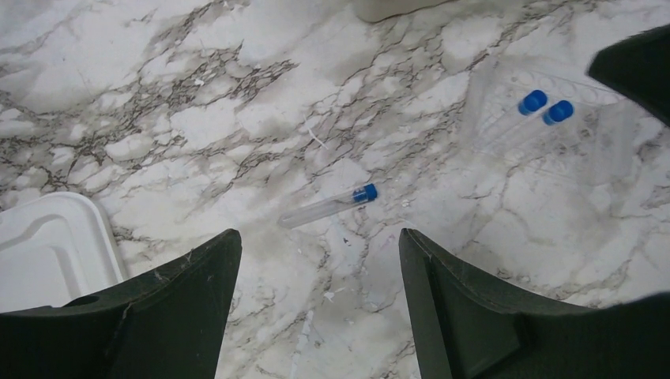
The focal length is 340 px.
Give me the depth of the point at (375, 268).
[1] 284mm
[2] 177mm
[3] 110mm
[1] 284mm
From this vantage point, how far off is the point at (175, 124)?
[1] 30mm
[2] 140mm
[3] 65mm
[4] 302mm
[4] 302mm
Report the depth value at the point at (164, 334).
[1] 127mm
[2] 317mm
[3] 201mm
[4] 80mm
[4] 80mm
Assess if the point at (135, 339) is at a larger distance from the camera than the point at (129, 25).
[1] No
[2] Yes
[1] No
nearer the camera? the point at (126, 142) or the point at (104, 283)
[1] the point at (104, 283)
[2] the point at (126, 142)
[1] the point at (104, 283)
